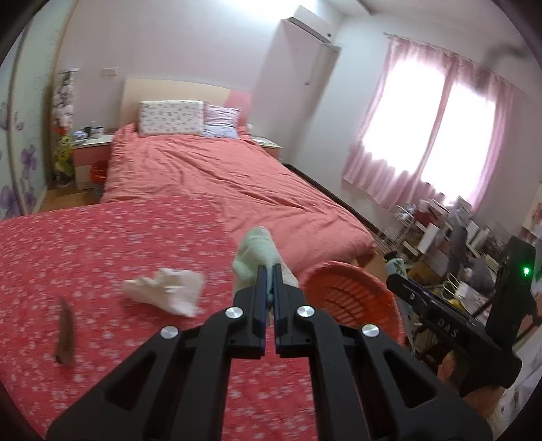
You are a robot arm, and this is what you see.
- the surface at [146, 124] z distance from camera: 1.49 metres
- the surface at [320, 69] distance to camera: 2.47 metres
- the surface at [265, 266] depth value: 0.12 metres
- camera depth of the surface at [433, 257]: 1.48 metres
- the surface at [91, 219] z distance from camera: 0.32 metres
